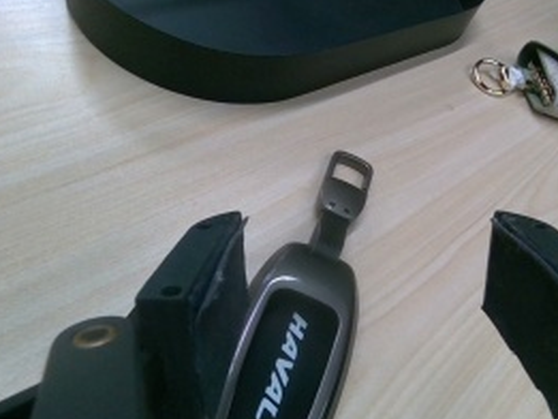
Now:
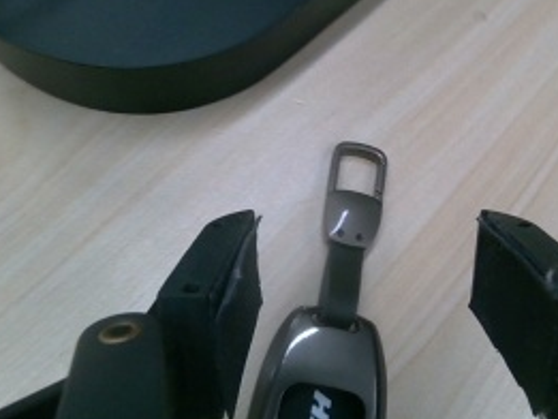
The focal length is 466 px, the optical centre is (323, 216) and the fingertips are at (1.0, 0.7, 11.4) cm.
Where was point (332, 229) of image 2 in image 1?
[325, 201]
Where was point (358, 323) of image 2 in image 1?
[339, 263]
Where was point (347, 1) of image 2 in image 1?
[355, 67]
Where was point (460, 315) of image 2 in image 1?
[420, 295]
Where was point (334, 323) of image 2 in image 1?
[320, 257]
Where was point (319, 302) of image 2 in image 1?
[310, 242]
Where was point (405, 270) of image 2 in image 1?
[378, 252]
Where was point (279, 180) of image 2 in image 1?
[285, 165]
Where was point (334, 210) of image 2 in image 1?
[329, 189]
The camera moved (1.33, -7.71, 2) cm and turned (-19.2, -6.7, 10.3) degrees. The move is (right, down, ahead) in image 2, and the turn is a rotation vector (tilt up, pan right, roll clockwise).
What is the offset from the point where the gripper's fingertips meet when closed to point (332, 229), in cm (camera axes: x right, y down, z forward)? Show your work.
Same point in image 1: (325, 201)
Lens distortion: small
Corrected for the turn = (325, 201) rotated by (19.2, 6.7, -10.3) degrees = (364, 31)
Disparity in y = 31 - 229 = -198 px
Pixels from centre = 31 - 216 = -185 px
Depth = (focal length * move down - pixels from centre * move ahead) / disparity = (466 * (-7.71) - (-185) * 2) / (-198) = (-3592.86 - (-370)) / (-198) = -3222.86 / (-198) = 16.3 cm
Right of the camera = (x - centre x) * depth / focal length = (332 - 323) * 16.3 / 466 = 0.3 cm
Down from the camera = (y - centre y) * depth / focal length = (229 - 216) * 16.3 / 466 = 0.5 cm
From the fingertips = (right, down, depth) - fingertips = (0.3, 0.5, 16.3) - (1.0, 0.7, 11.4) = (-0.7, -0.2, 4.9) cm
Is that point where the fingertips would close? no
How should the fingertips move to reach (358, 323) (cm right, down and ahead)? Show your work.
Same point in image 1: (339, 263)
Lens distortion: small
Corrected for the turn = (339, 263) rotated by (19.2, 6.7, -10.3) degrees = (389, 96)
Disparity in y = 96 - 323 = -227 px
Pixels from centre = 96 - 216 = -120 px
Depth = (focal length * move down - pixels from centre * move ahead) / disparity = (466 * (-7.71) - (-120) * 2) / (-227) = (-3592.86 - (-240)) / (-227) = -3352.86 / (-227) = 14.8 cm
Right of the camera = (x - centre x) * depth / focal length = (358 - 323) * 14.8 / 466 = 1.1 cm
Down from the camera = (y - centre y) * depth / focal length = (323 - 216) * 14.8 / 466 = 3.4 cm
From the fingertips = (right, down, depth) - fingertips = (1.1, 3.4, 14.8) - (1.0, 0.7, 11.4) = (0.1, 2.7, 3.4) cm
Is that point where the fingertips would close? no
